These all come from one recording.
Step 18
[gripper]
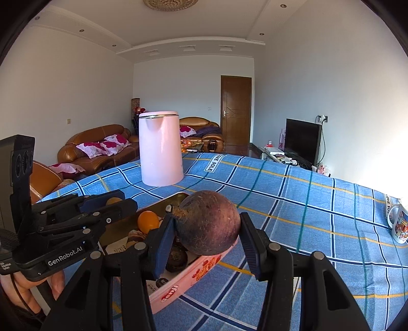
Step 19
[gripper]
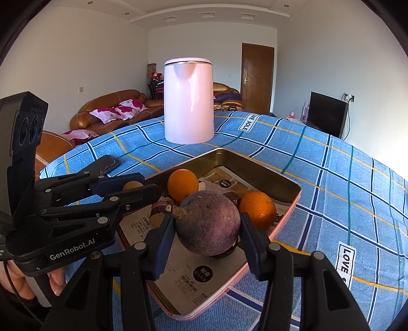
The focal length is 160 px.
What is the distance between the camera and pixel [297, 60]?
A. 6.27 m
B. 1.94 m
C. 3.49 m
B
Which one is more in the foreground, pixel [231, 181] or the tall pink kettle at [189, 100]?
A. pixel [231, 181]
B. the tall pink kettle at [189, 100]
A
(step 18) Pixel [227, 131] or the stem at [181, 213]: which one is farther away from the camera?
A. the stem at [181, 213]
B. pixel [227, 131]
B
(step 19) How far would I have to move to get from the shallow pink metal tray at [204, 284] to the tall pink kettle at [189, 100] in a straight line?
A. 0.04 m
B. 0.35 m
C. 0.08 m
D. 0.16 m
B
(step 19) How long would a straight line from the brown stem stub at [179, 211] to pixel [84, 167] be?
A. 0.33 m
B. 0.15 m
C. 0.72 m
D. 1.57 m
A
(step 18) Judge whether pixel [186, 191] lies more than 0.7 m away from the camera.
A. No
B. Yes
A
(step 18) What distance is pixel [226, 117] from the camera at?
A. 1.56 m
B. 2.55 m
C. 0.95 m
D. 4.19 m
D
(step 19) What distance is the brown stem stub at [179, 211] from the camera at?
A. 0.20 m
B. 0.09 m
B
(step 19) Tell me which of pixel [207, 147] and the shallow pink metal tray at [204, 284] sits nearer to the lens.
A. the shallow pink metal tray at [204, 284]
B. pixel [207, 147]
A
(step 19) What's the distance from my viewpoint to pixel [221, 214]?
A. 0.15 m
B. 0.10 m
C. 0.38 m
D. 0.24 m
B
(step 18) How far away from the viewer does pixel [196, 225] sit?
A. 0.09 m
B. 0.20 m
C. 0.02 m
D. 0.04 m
A
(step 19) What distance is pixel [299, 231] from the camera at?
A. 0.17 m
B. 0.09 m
A
